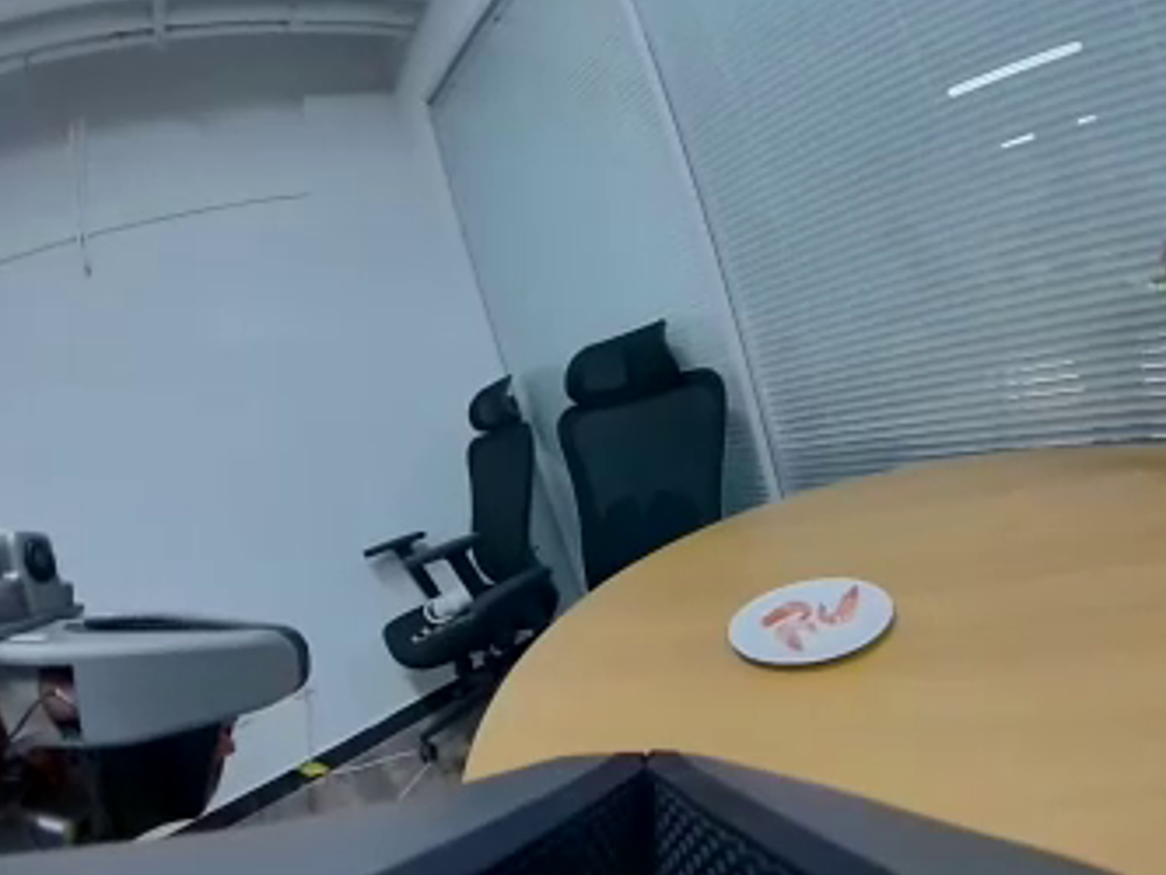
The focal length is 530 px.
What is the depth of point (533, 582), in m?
1.290
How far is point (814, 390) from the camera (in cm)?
107.9
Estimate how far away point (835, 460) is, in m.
1.098
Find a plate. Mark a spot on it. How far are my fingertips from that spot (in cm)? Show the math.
Where the fingertips would meet: pixel (617, 742), depth ≈ 10.7 cm
Plate: pixel (807, 628), depth ≈ 46.3 cm
Forward = object depth − fingertip depth = 46.3 − 10.7 = 35.6 cm
Right of the fingertips ≈ 15.0 cm
Down from the fingertips ≈ 7.0 cm
Straight-line distance = √(forward² + right² + down²) = √(35.6² + 15.0² + 7.0²) = 39.3 cm
